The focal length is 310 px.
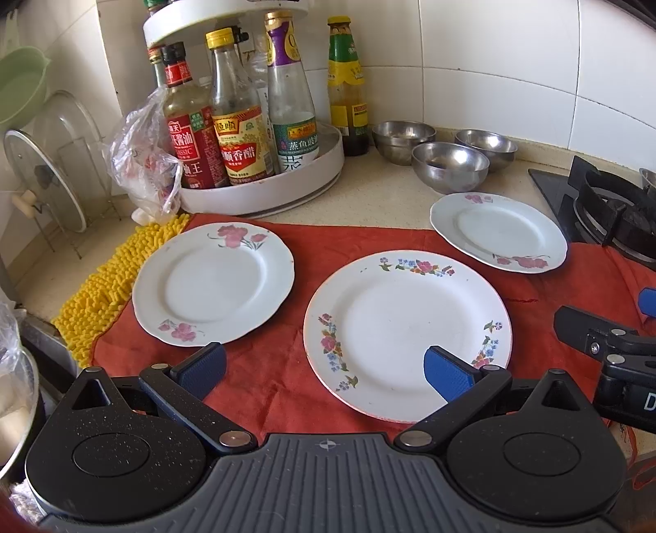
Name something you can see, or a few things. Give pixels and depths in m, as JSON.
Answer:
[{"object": "large plate", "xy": [406, 328], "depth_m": 0.248}, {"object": "red cloth", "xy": [353, 242], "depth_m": 0.347}]

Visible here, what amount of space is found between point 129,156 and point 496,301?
433 millimetres

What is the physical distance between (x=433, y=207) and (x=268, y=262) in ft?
0.681

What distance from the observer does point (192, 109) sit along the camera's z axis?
309 mm

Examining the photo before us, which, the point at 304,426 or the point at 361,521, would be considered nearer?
the point at 361,521

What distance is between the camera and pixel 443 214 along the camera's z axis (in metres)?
0.347

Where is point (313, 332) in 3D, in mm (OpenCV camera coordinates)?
(-11, 45, 246)

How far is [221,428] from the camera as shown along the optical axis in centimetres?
6.2

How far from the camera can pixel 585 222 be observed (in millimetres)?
321

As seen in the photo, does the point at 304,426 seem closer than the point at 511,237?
Yes

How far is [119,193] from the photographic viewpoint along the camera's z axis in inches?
18.16

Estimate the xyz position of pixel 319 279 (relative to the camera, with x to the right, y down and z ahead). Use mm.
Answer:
(-7, 2, 309)

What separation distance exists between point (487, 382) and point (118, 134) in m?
0.451

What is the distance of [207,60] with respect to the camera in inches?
17.72

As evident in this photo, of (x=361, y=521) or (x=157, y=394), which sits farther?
(x=157, y=394)

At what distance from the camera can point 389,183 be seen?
1.467 feet

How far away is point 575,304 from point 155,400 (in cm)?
34.8

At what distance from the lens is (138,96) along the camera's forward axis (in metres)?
0.378
